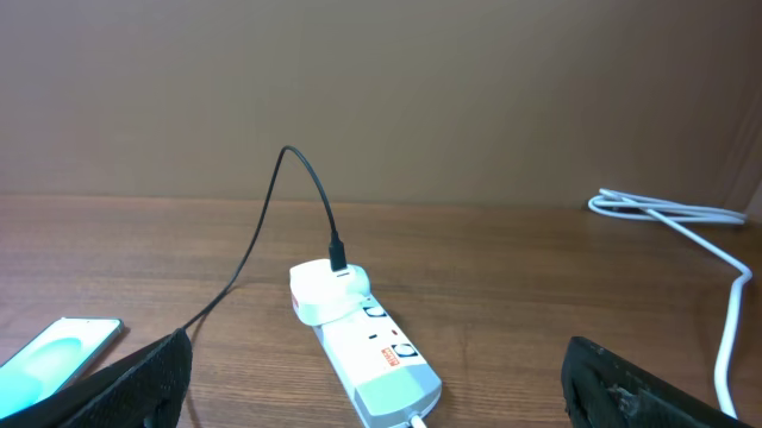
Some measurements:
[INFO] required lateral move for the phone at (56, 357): left
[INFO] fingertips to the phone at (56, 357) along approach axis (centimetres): 17.3
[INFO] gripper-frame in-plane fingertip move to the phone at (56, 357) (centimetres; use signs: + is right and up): -27.6, -17.7
